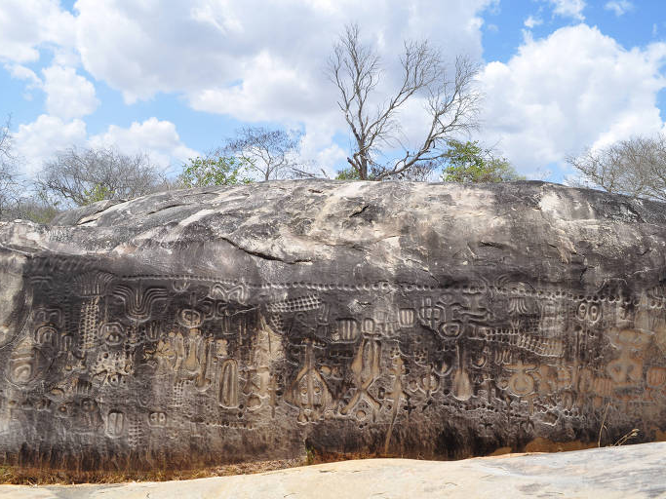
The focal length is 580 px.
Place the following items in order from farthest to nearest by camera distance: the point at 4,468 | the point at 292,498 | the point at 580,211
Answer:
1. the point at 580,211
2. the point at 4,468
3. the point at 292,498

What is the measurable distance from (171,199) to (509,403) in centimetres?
304

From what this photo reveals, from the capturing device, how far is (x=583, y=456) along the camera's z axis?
117 inches

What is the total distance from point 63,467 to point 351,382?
5.99 ft

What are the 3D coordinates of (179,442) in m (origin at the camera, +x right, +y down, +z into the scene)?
(-0.95, 1.20, 3.59)

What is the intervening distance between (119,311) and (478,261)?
2.38 m

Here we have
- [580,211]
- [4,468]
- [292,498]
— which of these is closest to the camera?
[292,498]

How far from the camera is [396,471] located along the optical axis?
3.07 meters

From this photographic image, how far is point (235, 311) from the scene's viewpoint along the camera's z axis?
373cm

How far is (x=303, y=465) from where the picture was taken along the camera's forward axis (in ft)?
11.8

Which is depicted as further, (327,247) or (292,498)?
(327,247)

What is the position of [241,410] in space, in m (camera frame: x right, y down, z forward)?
(-0.58, 1.01, 3.64)

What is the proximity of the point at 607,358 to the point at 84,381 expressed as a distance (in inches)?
134

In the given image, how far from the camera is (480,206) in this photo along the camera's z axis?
4197 mm

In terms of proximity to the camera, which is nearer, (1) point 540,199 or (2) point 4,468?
(2) point 4,468

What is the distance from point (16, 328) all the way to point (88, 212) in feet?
5.53

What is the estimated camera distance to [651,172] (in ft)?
59.5

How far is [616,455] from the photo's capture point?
2.86 m

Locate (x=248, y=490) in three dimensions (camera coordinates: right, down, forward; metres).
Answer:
(-0.44, 1.25, 3.00)

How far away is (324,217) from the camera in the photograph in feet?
13.6

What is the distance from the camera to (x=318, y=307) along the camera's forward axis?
3.76 metres

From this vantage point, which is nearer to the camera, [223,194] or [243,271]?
[243,271]

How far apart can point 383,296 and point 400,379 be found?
0.54 meters
